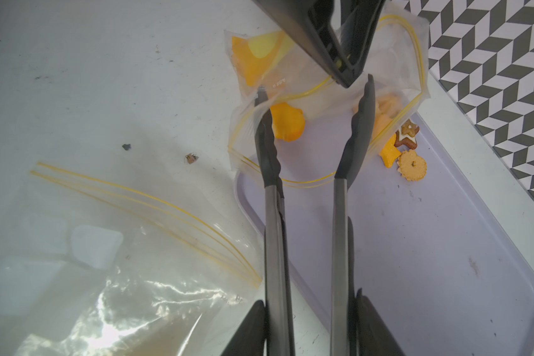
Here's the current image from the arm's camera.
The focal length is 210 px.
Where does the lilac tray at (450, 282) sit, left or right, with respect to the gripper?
right
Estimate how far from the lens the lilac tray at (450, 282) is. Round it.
27 cm
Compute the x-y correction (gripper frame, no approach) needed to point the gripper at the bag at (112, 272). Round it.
14 cm left, 5 cm down
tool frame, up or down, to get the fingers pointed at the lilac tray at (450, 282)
down
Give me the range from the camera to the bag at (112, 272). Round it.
17 cm
